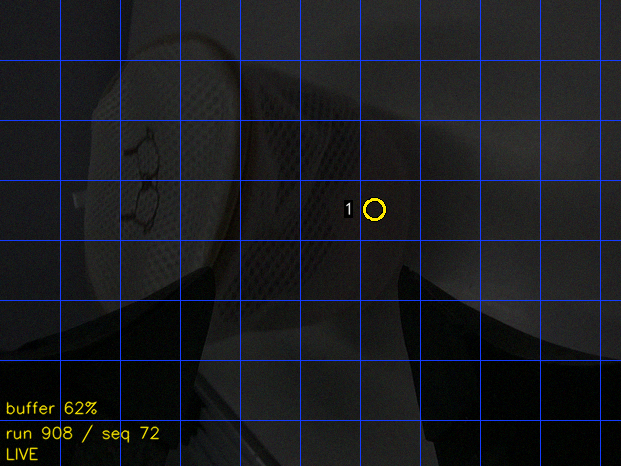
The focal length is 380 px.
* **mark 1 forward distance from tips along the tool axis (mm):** 72
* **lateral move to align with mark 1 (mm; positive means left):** -37
